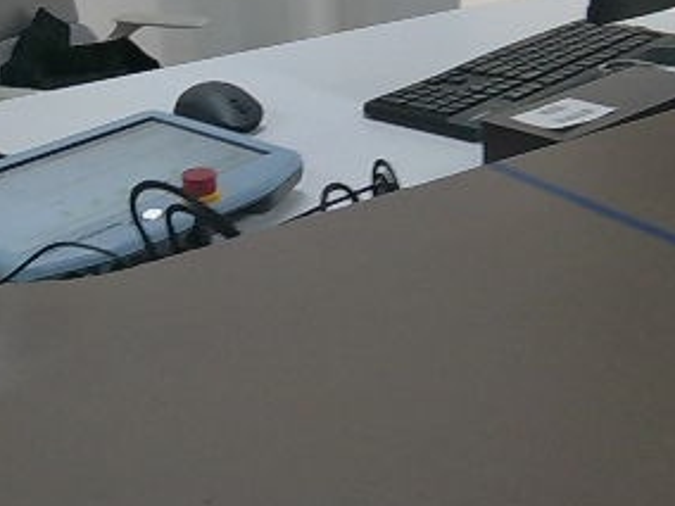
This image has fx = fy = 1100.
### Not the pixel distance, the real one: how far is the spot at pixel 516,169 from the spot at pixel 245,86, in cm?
approximately 40.3 cm

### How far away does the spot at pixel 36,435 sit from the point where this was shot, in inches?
approximately 15.2 in

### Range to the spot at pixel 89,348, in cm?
approximately 43.4 cm

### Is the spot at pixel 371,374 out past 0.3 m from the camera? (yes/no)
yes

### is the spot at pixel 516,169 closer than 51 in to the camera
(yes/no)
yes

